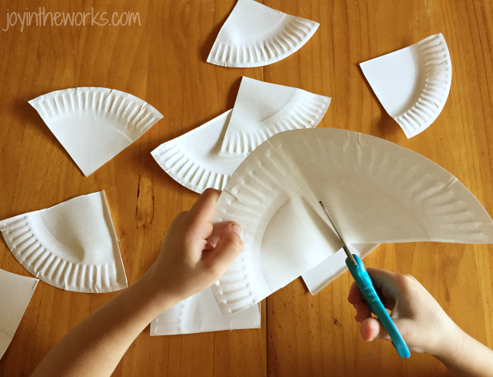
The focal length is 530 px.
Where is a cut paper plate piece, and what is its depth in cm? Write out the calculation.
Pixel: (94, 122)
Endpoints: (29, 102), (161, 117)
Apparent size = sqrt((161 - 29)^2 + (117 - 102)^2) = 133 px
Physical size ≈ 14.0 cm
Distance from the camera = focal length * physical size / apparent size = 530 * 14.0 / 133 = 55.8 cm
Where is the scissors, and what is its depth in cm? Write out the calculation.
Pixel: (370, 293)
Endpoints: (320, 201), (405, 356)
Apparent size = sqrt((405 - 320)^2 + (356 - 201)^2) = 177 px
Physical size ≈ 13.9 cm
Distance from the camera = focal length * physical size / apparent size = 530 * 13.9 / 177 = 41.6 cm
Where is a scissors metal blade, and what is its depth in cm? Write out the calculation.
Pixel: (339, 236)
Endpoints: (319, 200), (356, 266)
Apparent size = sqrt((356 - 319)^2 + (266 - 200)^2) = 76 px
Physical size ≈ 6.0 cm
Distance from the camera = focal length * physical size / apparent size = 530 * 6.0 / 76 = 41.8 cm
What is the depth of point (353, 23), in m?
0.602
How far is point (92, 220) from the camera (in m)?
0.518
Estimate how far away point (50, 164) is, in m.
0.540
